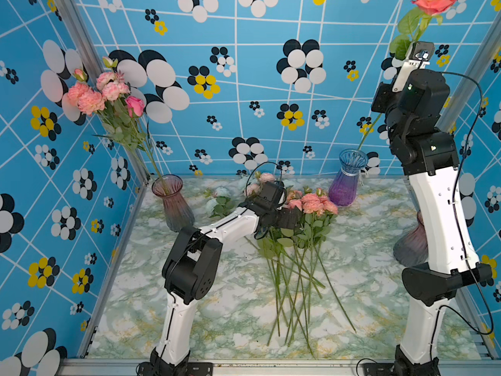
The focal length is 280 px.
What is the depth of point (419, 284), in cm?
53.2
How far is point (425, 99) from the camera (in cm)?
46.1
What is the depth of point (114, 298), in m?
0.901
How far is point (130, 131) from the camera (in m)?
0.852
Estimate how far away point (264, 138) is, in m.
1.119
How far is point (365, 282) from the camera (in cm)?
92.8
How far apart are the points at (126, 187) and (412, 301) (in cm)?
105.3
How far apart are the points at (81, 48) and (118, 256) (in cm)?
68.6
